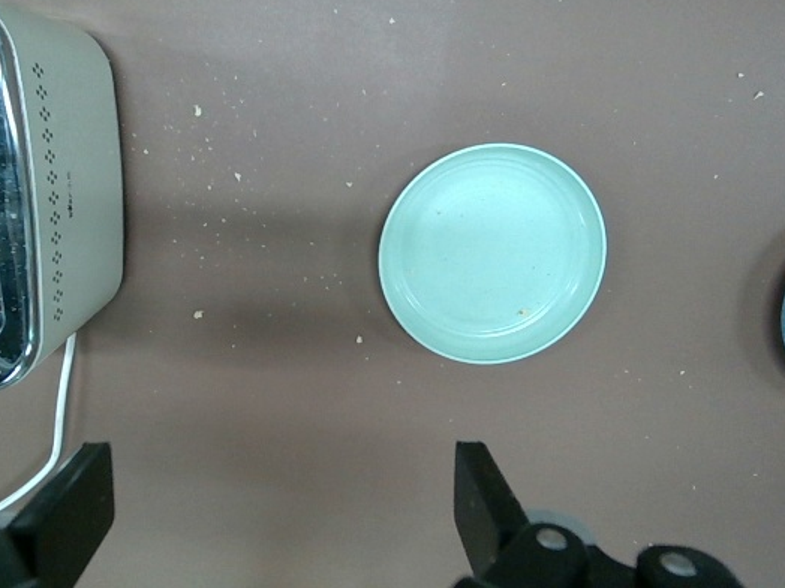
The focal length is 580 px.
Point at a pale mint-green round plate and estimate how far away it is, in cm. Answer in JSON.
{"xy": [492, 255], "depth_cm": 52.4}
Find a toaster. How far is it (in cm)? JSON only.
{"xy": [26, 80], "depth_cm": 33.8}
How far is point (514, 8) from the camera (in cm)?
48.4
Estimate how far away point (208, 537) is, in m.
0.595
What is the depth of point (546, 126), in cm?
50.5
